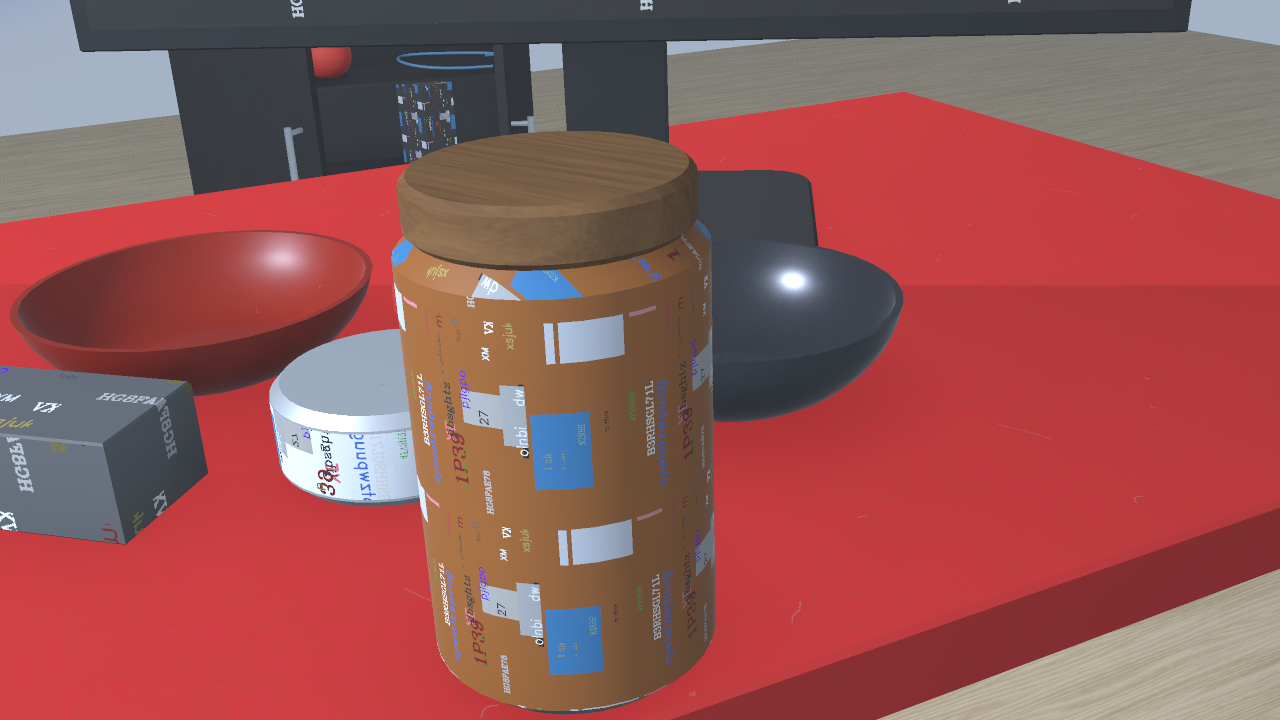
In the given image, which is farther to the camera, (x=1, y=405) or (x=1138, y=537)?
(x=1, y=405)

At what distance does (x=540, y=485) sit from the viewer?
0.977 feet

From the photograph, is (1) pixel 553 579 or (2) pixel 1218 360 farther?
(2) pixel 1218 360

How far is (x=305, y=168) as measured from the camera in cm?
194.9

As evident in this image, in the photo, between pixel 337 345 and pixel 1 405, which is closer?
pixel 1 405

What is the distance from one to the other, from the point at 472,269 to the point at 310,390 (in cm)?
17.8

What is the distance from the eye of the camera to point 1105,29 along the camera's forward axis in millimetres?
643

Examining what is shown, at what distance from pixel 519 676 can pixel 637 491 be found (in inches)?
2.38

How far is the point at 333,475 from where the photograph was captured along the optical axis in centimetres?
42.8

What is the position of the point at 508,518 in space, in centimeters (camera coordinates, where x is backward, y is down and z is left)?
(-30.3, 3.8, 3.2)

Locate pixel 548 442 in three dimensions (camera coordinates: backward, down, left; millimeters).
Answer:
(-293, 19, 21)

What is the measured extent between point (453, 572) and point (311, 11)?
0.448 meters

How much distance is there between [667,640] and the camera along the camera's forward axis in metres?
0.327

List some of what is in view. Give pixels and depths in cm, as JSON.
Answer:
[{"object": "jar", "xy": [561, 412], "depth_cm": 29.0}]

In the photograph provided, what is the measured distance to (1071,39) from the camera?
213.72 inches

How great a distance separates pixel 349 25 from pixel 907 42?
5137mm

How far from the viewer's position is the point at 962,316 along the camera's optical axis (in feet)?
1.890

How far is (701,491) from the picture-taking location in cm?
32.4
